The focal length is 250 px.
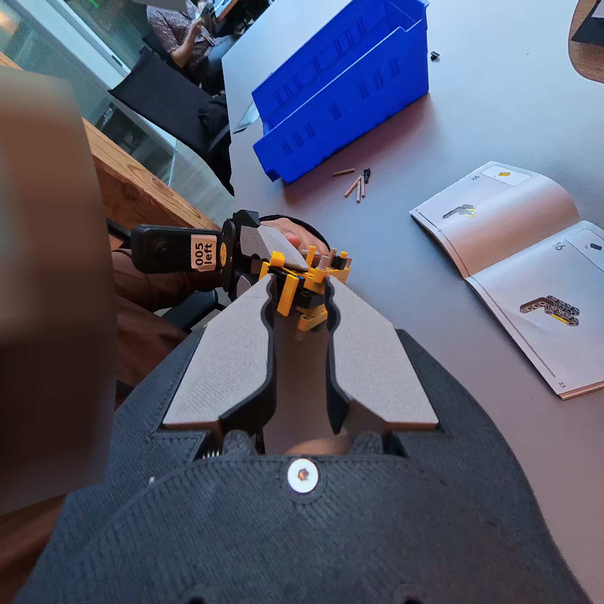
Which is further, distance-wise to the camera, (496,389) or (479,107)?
(479,107)

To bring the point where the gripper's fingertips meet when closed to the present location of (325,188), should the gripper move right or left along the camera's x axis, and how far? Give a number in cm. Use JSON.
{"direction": "right", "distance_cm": 4.1}

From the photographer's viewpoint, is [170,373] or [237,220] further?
[237,220]

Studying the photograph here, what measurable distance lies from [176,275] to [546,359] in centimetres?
50.4

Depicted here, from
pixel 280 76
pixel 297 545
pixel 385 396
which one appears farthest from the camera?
pixel 280 76

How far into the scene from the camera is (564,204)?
0.725ft

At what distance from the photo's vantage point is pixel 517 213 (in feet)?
0.765

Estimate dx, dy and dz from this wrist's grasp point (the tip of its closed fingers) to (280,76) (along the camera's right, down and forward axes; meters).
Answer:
(-0.042, -0.434, 0.351)

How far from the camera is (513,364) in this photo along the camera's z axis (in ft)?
0.686

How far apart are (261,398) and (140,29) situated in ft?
21.304

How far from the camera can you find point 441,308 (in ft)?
0.843

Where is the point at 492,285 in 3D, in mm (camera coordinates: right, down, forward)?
(177, -16, 236)

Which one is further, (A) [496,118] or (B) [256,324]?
(A) [496,118]

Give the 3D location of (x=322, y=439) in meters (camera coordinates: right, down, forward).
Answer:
(0.022, 0.145, 0.268)

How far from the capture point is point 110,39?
3852 mm

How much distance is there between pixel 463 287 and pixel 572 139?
18.4 centimetres

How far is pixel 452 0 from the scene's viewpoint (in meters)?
0.453

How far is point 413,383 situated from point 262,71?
4.016ft

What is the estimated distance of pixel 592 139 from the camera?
0.801ft

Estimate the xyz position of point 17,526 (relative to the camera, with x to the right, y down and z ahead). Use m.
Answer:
(-0.250, 0.197, 0.222)

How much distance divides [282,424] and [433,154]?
15.63 inches

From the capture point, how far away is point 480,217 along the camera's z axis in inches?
9.74

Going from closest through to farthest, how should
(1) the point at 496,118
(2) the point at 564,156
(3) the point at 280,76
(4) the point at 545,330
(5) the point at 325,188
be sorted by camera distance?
(4) the point at 545,330
(2) the point at 564,156
(1) the point at 496,118
(5) the point at 325,188
(3) the point at 280,76

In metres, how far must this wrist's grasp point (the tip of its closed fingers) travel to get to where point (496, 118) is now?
0.355

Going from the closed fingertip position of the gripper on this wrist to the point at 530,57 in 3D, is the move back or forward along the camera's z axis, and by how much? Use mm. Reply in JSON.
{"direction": "forward", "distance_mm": 166}

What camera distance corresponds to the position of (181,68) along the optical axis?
244.2 cm

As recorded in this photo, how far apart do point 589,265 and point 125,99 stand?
1.507m
